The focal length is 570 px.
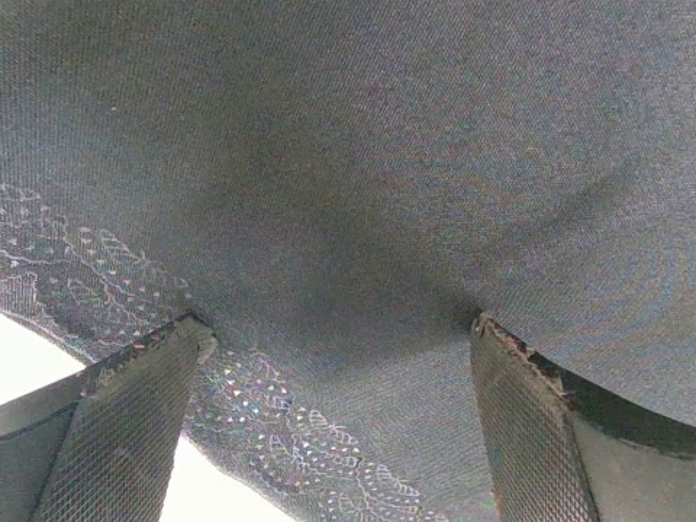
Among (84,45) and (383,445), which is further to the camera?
(383,445)

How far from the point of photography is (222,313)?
149 mm

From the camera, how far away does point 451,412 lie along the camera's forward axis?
6.98 inches

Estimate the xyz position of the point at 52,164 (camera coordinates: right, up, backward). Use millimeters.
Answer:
(-63, 21, -122)

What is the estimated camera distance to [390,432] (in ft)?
0.601

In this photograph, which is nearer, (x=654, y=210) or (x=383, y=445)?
(x=654, y=210)

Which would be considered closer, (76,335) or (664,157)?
(664,157)

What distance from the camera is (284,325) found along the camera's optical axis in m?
0.152

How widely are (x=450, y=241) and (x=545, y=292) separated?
32mm

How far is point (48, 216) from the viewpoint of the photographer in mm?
129

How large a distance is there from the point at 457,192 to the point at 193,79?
61mm

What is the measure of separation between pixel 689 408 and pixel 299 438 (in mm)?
125

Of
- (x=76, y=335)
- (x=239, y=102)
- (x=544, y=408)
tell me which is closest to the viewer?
(x=544, y=408)

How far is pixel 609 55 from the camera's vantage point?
0.110 metres

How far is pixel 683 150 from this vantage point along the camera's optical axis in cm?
12.3

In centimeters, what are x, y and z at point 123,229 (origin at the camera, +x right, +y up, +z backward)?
(-5.2, 0.7, -13.2)

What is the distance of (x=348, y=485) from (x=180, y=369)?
0.306 ft

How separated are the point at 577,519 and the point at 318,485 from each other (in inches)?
5.38

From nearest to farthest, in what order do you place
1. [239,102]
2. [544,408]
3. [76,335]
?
[544,408], [239,102], [76,335]

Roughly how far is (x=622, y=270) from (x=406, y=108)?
0.073 meters

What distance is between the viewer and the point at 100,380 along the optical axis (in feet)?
0.325

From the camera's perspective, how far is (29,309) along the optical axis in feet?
0.469

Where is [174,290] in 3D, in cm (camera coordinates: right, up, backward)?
(-4.3, -0.7, -14.3)
